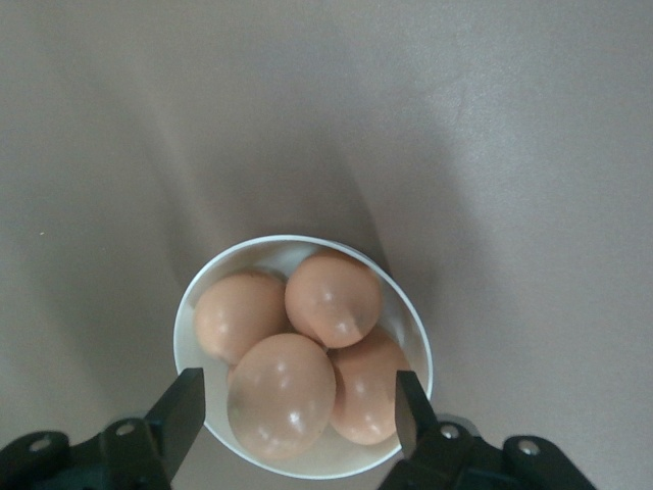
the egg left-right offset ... Left 0.007 metres.
